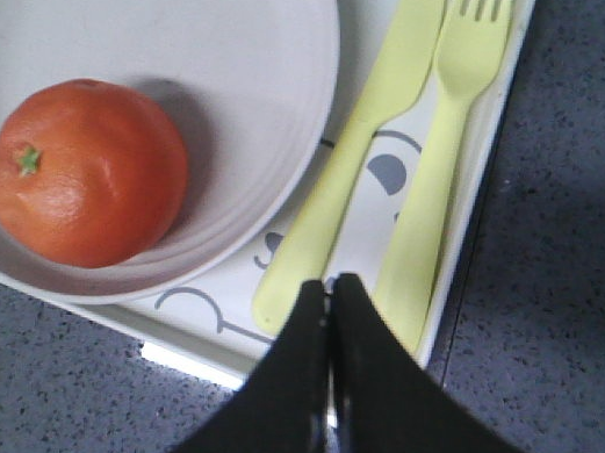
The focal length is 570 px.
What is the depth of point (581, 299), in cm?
21.5
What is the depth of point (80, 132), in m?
0.199
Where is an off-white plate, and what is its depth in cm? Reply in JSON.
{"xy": [195, 2], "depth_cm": 26.3}
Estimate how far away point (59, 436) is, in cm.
25.2
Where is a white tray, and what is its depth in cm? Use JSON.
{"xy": [197, 320], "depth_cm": 24.1}
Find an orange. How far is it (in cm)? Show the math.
Location: (87, 165)
Edges: (69, 264), (105, 83)
Apparent size = √((105 - 69)² + (264 - 83)²) = 185 px
Actual size ≈ 6.8 cm
Depth = focal length × actual size / apparent size = 570 × 6.8 / 185 = 21.0 cm
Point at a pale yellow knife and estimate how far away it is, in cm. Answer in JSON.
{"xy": [396, 79], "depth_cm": 23.4}
